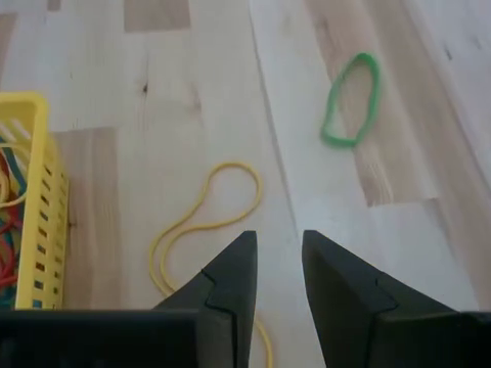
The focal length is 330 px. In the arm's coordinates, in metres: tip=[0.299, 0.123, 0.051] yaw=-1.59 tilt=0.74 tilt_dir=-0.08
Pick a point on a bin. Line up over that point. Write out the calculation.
Bin: pixel (33, 184)
Spot straight below the gripper: (261, 270)
Gap right in the image ~ -0.090 m
Gap up in the image ~ 0.022 m
Image right, in the arm's axes = (cos(yaw), sin(yaw)) = (cos(-1.59), sin(-1.59)) = (-0.019, -1.000)
Image up, in the arm's axes = (-sin(yaw), cos(yaw)) = (1.000, -0.019)
Move = gap right * image right + gap up * image up = -0.090 * (-0.019, -1.000) + 0.022 * (1.000, -0.019) = (0.024, 0.090) m
Target = tip + move = (0.299, 0.123) + (0.024, 0.090) = (0.323, 0.213) m
Distance to move = sqrt(0.024**2 + 0.090**2) = 0.093 m
Lined up before the move (within 0.02 m)? 0.093 >= 0.02, so no
